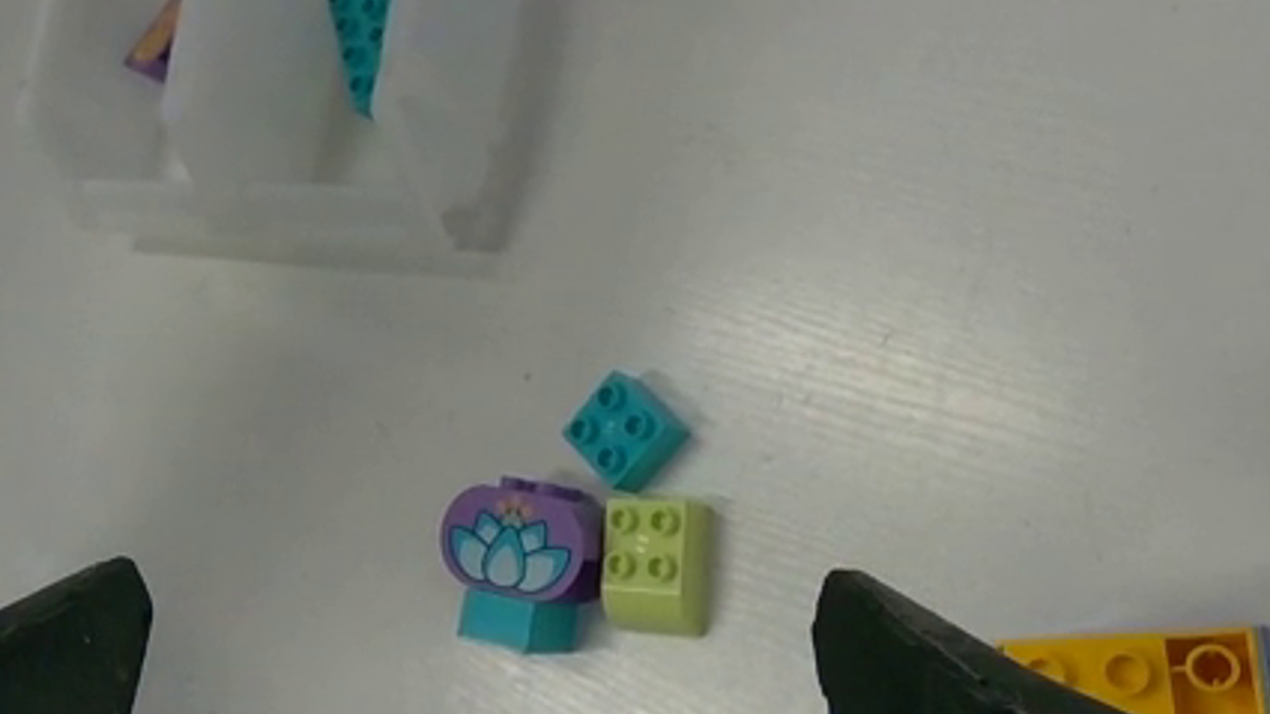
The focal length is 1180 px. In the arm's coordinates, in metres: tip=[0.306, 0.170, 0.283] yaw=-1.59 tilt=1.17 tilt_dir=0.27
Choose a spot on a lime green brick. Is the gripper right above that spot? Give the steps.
Lime green brick: pixel (655, 590)
Where the gripper would land: (979, 653)
Gap right in the image ≈ -0.100 m
Gap up in the image ≈ 0.023 m
Image right, in the arm's axes = (cos(yaw), sin(yaw)) = (cos(-1.59), sin(-1.59)) = (-0.019, -1.000)
Image up, in the arm's axes = (-sin(yaw), cos(yaw)) = (1.000, -0.019)
Move = gap right × image right + gap up × image up = -0.100 × (-0.019, -1.000) + 0.023 × (1.000, -0.019) = (0.025, 0.100) m
Target = tip + move = (0.306, 0.170) + (0.025, 0.100) = (0.331, 0.270) m
Distance to move = √(0.025² + 0.100²) = 0.103 m
Lined up (within 0.02 m)? 0.103 ≥ 0.02, so no
